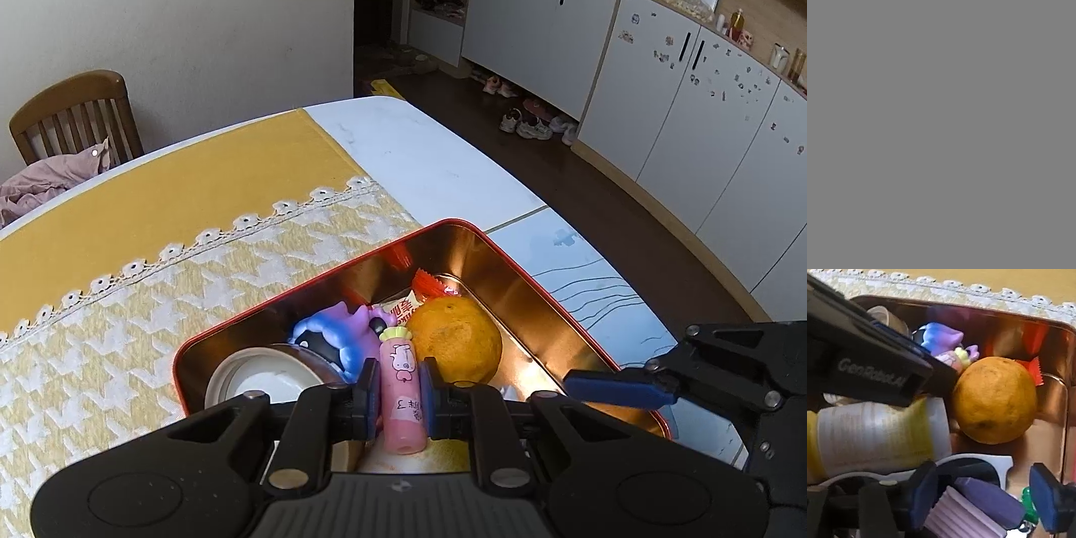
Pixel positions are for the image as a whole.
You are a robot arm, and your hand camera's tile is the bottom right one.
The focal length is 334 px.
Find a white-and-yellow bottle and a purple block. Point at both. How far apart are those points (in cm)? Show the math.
White-and-yellow bottle: pixel (858, 435), depth ~ 17.1 cm
Purple block: pixel (991, 500), depth ~ 16.4 cm
Gap across the image ~ 7.9 cm
Depth gap = 17.1 - 16.4 = 0.7 cm
Total distance = sqrt(gap across the image**2 + depth gap**2) = sqrt(7.9**2 + 0.7**2) = 7.9 cm
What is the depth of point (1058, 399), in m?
0.249
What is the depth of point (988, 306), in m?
0.346
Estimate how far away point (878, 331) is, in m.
0.116
